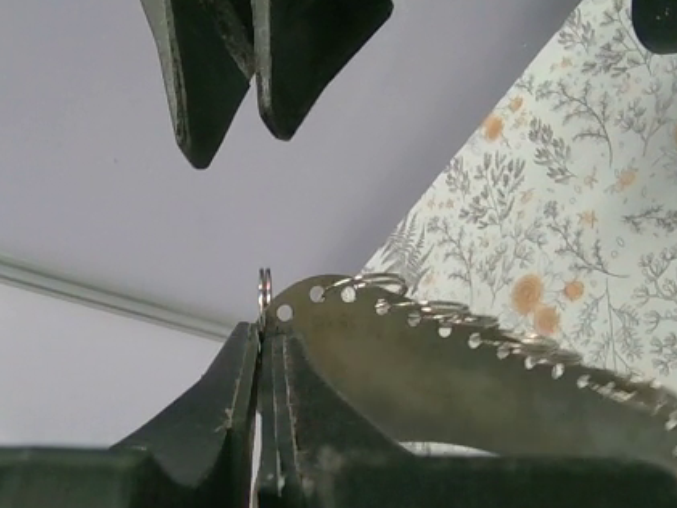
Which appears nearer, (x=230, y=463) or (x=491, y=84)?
(x=230, y=463)

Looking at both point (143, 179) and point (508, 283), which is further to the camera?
point (143, 179)

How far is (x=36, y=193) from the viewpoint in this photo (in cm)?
82.5

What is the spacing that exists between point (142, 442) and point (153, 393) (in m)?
0.888

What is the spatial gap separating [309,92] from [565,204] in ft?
1.578

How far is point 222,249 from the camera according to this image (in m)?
0.939

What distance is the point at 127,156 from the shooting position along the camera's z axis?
80.5cm

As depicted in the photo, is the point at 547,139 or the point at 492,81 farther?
the point at 492,81

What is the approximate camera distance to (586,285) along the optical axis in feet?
1.884

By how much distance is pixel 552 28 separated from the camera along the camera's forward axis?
0.770 metres

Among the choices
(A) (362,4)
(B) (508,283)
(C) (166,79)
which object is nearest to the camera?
(C) (166,79)

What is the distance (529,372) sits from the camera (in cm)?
17.7

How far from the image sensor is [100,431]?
2.685 ft

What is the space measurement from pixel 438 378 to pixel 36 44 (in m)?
0.695

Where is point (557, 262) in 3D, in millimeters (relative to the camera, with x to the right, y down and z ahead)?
(204, 8, 610)

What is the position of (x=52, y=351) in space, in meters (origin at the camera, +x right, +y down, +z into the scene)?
(-0.411, 0.140, 0.858)

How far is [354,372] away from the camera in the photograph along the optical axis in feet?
0.516

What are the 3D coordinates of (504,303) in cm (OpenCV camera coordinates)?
(16.7, 5.0, 65.4)

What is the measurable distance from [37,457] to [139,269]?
95.8cm

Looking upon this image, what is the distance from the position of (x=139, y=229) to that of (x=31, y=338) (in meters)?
0.220

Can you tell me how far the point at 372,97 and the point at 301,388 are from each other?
0.732m

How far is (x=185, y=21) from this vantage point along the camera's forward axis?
0.673 feet

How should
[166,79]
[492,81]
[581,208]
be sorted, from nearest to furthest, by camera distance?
1. [166,79]
2. [581,208]
3. [492,81]
